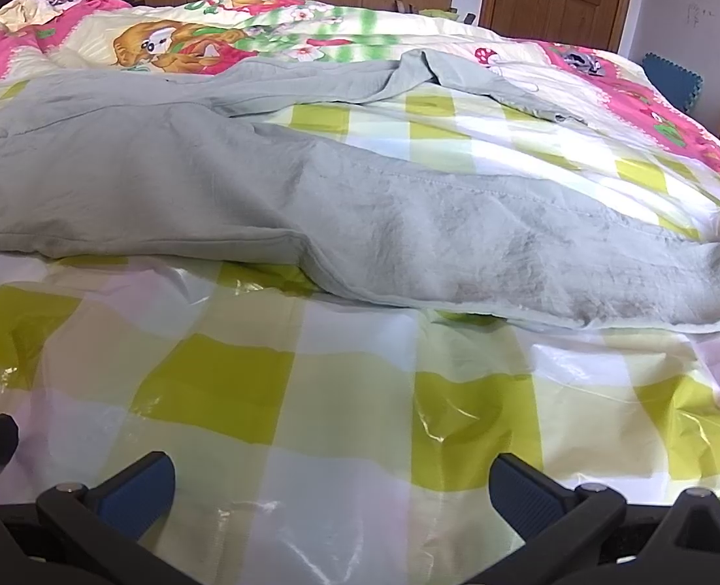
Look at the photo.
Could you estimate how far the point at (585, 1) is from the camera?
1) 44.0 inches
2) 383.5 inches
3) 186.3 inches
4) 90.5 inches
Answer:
4)
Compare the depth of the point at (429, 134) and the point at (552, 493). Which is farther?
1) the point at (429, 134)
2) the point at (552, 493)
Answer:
1)
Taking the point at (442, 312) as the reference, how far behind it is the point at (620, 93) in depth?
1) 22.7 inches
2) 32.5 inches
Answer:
1)
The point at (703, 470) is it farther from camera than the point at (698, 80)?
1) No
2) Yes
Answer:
1)
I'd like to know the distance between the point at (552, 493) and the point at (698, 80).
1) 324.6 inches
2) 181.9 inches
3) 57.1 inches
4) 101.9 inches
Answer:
4)
